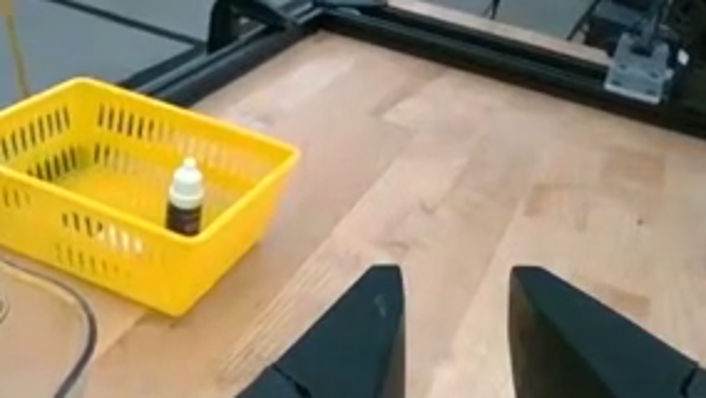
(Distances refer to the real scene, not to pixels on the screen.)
- the spot at pixel x=570, y=200 → the spot at pixel x=292, y=95 length: 23.2 cm
- depth at the spot at pixel x=292, y=95: 64.2 cm
- the spot at pixel x=560, y=160 to the spot at pixel x=192, y=379 straight line: 35.5 cm
- the spot at pixel x=570, y=200 depth value: 56.0 cm
- the spot at pixel x=192, y=379 depth from viewpoint: 36.7 cm
